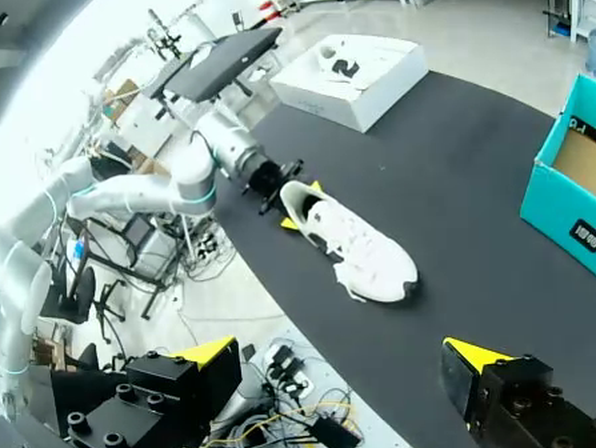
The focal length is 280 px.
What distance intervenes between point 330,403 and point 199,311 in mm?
1106

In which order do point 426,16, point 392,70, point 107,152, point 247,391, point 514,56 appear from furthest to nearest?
point 107,152, point 426,16, point 514,56, point 247,391, point 392,70

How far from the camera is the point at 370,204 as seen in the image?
0.545 metres

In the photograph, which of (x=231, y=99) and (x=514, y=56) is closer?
(x=514, y=56)

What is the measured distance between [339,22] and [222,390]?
398.9 centimetres

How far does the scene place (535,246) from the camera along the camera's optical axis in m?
0.344

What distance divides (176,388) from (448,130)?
2.097 feet

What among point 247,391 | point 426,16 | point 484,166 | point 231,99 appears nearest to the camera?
point 484,166

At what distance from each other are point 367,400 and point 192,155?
0.617 m

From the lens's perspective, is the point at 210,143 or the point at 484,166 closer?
the point at 484,166

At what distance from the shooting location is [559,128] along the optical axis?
282 millimetres

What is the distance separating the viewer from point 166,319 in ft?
6.249

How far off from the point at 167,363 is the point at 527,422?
11.2 centimetres

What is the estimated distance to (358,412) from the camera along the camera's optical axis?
91.8cm

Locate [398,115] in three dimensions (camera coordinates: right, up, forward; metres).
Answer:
(0.233, 0.269, 0.619)

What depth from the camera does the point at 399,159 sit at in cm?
56.0

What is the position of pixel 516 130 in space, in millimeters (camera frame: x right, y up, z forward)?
(453, 215, 444)

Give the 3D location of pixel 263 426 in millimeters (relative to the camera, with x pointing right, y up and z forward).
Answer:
(-190, -879, 1010)

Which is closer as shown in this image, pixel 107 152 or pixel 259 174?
pixel 259 174

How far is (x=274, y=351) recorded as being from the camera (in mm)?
1192

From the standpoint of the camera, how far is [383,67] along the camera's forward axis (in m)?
0.644

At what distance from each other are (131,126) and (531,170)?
12.889 feet

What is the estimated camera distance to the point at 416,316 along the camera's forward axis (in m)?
0.406
